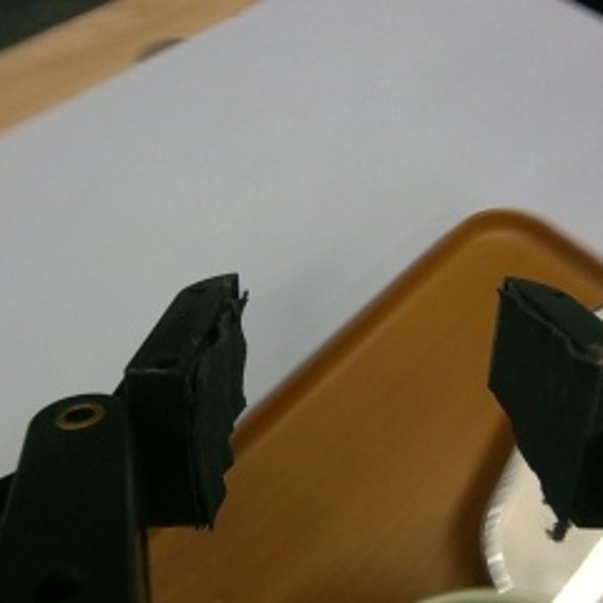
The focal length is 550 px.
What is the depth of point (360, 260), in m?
0.286
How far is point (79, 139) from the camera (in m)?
0.317
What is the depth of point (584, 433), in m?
0.074
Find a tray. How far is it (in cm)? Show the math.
Position in the image: (373, 445)
Endpoints: (304, 367), (483, 512)
Span in the image = sqrt((483 - 304)**2 + (512 - 367)**2) = 230 px
Real span ~ 9.6 cm
Depth = focal length * real span / span in the image = 550 * 9.6 / 230 = 23.0 cm
